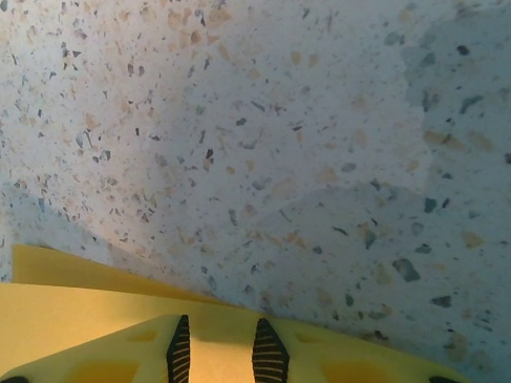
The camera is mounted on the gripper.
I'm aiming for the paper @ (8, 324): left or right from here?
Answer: Left
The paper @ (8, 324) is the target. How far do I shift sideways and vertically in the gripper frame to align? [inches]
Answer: 3.0 inches left, 1.5 inches down
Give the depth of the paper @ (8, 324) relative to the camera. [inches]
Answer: 5.7 inches
